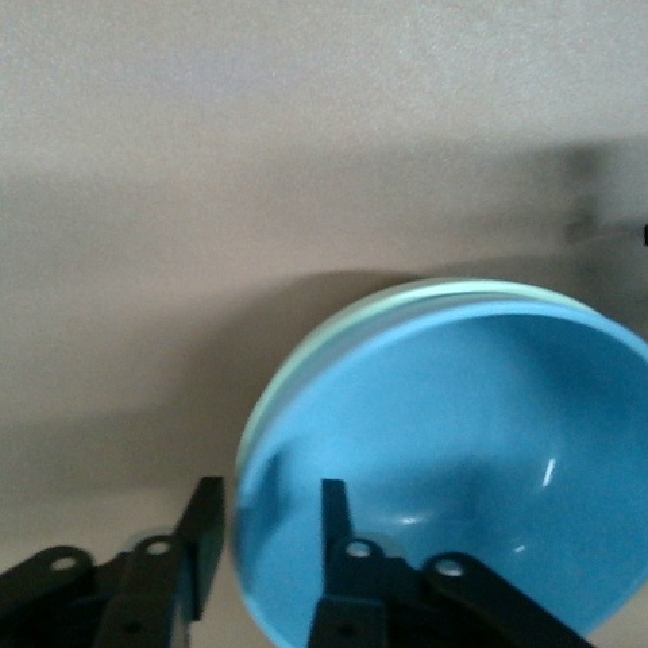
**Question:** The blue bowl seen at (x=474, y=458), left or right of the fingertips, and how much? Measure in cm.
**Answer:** 7.5 centimetres right

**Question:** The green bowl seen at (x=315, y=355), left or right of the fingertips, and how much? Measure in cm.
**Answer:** 1.3 centimetres right

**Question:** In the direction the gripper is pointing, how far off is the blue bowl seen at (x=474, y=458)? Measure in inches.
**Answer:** 1.4 inches

